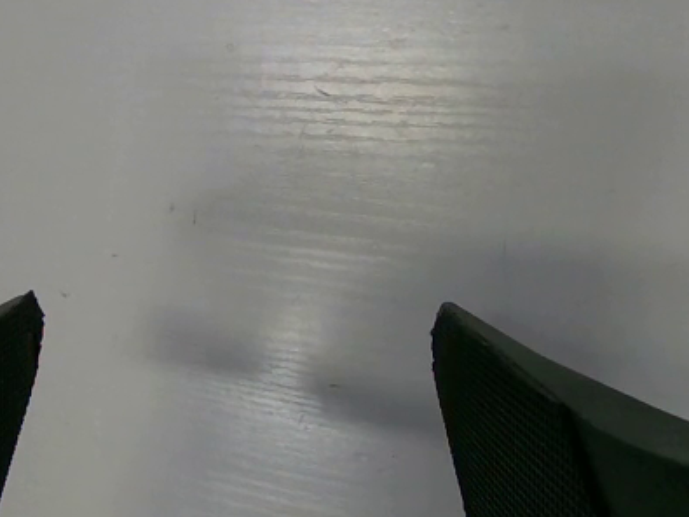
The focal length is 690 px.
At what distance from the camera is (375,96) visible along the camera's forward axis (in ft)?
0.654

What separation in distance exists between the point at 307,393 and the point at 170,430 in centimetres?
4.7

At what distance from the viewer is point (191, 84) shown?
20.5 cm

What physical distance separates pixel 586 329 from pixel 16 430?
14.9cm

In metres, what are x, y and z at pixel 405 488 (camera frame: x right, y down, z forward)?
(0.017, 0.068, 0.208)

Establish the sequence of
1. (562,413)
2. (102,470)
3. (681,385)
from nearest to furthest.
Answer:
(562,413) < (681,385) < (102,470)

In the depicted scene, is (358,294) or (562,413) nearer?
(562,413)

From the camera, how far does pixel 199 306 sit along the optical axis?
8.28 inches

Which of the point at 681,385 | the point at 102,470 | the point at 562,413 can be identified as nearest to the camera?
the point at 562,413

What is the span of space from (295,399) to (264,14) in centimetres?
11.6

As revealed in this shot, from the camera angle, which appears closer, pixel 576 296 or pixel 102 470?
pixel 576 296

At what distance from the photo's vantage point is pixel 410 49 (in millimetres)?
197

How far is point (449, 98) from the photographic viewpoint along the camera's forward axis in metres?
0.197

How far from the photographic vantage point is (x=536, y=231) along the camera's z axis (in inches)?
7.80

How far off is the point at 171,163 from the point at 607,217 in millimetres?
127

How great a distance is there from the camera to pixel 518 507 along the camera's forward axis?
104 millimetres

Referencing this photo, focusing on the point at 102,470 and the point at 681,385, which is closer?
the point at 681,385

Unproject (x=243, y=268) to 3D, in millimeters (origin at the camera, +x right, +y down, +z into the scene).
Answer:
(-31, 3, 208)

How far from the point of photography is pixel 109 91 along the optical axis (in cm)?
20.8

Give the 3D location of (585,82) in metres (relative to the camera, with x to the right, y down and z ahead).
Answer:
(0.065, -0.048, 0.193)

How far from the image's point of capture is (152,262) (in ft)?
0.692

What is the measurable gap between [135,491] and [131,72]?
13.5 centimetres

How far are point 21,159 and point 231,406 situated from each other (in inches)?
4.15
